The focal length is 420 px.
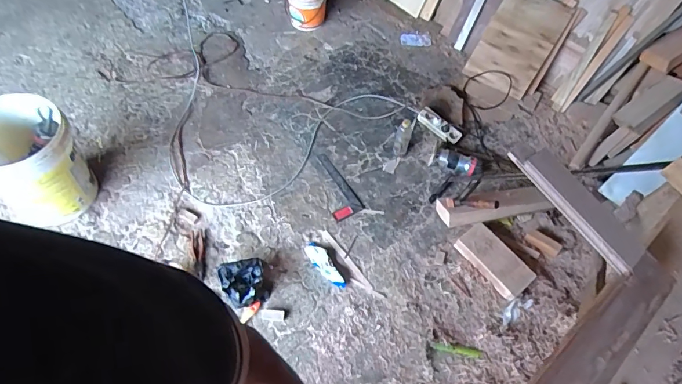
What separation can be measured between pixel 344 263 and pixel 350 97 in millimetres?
781

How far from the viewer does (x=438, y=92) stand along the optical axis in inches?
74.25

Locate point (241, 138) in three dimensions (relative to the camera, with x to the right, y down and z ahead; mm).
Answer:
(-406, -219, 1702)

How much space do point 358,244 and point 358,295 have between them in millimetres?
188

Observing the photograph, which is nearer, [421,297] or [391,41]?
[421,297]

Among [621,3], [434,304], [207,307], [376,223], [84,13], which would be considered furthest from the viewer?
[84,13]

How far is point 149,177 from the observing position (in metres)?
1.595

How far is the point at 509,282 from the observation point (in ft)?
4.664

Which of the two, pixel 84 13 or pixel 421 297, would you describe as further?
pixel 84 13

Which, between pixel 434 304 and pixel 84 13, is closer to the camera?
pixel 434 304

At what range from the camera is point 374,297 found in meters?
1.410

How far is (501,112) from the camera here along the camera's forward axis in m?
1.867

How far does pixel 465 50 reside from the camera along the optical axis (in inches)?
81.48

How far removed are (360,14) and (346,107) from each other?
69.4cm

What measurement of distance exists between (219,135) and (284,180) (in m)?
0.352

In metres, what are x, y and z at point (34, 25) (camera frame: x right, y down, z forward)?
(-1.415, -0.767, 1.925)

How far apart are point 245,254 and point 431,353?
0.706 meters

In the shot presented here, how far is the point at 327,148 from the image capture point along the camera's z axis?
171.4 centimetres

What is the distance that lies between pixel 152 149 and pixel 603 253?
1543mm

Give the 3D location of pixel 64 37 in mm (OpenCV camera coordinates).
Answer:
(-1257, -700, 1897)

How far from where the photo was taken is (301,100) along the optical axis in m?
1.834

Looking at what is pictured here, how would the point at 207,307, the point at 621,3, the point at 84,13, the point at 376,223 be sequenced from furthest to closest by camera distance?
1. the point at 84,13
2. the point at 621,3
3. the point at 376,223
4. the point at 207,307

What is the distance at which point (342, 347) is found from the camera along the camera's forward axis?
4.374 ft
